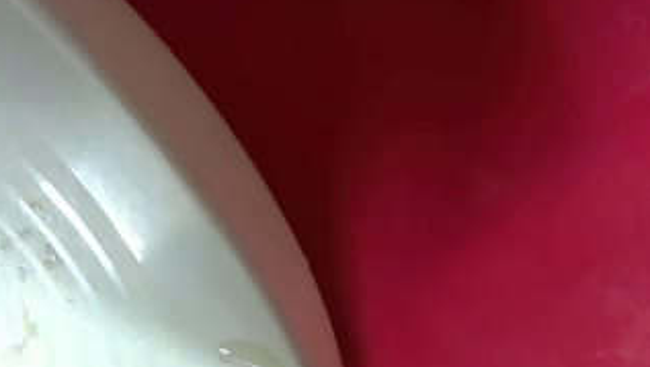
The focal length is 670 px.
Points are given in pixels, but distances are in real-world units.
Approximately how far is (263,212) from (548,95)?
3.9 centimetres

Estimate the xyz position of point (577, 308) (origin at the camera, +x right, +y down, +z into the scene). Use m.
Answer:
(0.031, 0.015, 0.080)

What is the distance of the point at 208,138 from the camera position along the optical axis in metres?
0.08

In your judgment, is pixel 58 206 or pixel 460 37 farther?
pixel 58 206

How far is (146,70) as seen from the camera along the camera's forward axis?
0.268ft

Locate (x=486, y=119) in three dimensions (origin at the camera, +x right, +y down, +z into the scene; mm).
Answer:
(18, -7, 72)

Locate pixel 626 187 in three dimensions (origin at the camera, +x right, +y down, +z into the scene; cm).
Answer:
(3.2, 0.0, 7.0)

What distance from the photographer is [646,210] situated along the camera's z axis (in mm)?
71

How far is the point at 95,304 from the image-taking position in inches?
4.44

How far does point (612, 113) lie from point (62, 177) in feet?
0.25

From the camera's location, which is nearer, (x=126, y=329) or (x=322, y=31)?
(x=322, y=31)

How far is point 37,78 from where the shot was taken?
0.09 m

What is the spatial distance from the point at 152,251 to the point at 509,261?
0.172 feet

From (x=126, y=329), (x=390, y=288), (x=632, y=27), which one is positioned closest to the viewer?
(x=632, y=27)

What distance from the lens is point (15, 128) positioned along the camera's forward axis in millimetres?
97

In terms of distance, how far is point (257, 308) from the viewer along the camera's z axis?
0.321 ft

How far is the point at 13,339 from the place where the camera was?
128 mm

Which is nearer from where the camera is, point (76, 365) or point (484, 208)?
point (484, 208)

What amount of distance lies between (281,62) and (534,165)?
31 millimetres

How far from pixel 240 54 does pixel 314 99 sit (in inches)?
0.40

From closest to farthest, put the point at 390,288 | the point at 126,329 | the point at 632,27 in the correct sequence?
the point at 632,27 < the point at 390,288 < the point at 126,329

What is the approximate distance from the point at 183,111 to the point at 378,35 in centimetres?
2.7

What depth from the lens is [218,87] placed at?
82 millimetres
